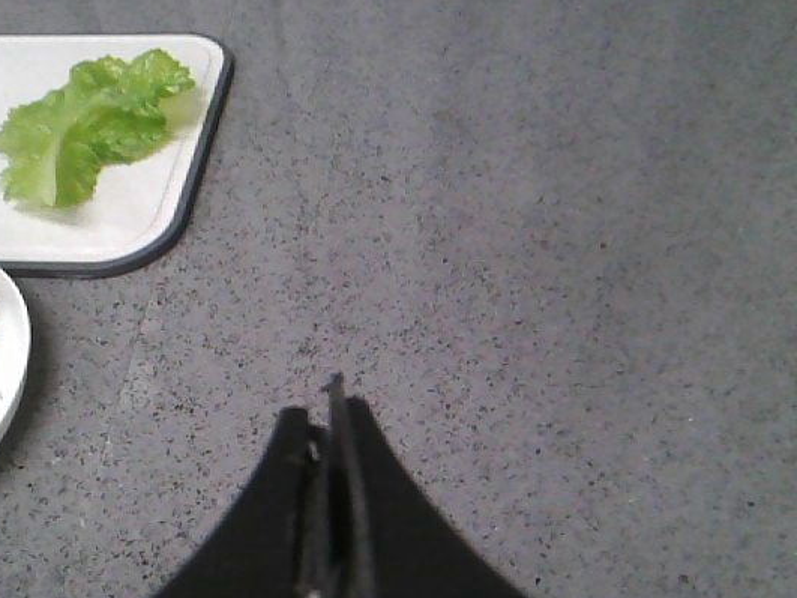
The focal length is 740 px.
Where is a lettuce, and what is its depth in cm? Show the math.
Pixel: (98, 122)
Endpoints: (2, 187), (180, 64)
Size in pixels = √((180 − 2)² + (187 − 64)²) = 216 px
Actual size ≈ 13.6 cm
Distance = focal length × actual size / size in pixels = 740 × 13.6 / 216 = 46.6 cm
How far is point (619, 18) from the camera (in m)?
0.552
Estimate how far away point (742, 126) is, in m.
0.454
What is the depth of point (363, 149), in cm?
46.3
